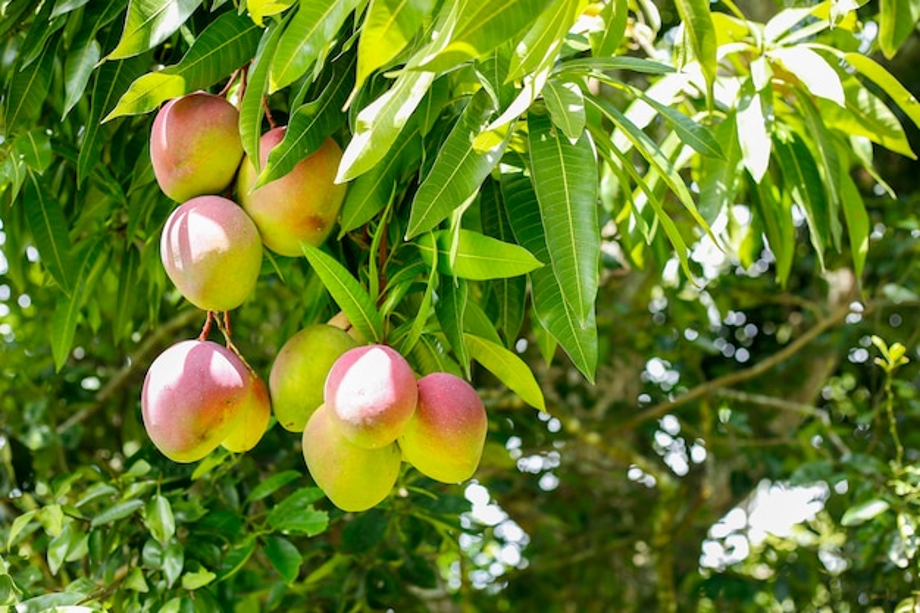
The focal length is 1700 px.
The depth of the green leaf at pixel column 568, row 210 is 4.5 ft.
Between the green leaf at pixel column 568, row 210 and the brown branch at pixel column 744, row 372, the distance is 4.9 ft.
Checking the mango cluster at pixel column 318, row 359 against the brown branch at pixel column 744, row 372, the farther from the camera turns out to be the brown branch.
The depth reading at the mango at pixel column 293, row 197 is 4.5 ft.
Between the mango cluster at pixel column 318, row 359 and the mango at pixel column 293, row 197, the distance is 0.4 ft.
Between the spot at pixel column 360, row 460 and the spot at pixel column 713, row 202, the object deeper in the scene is the spot at pixel column 713, row 202.
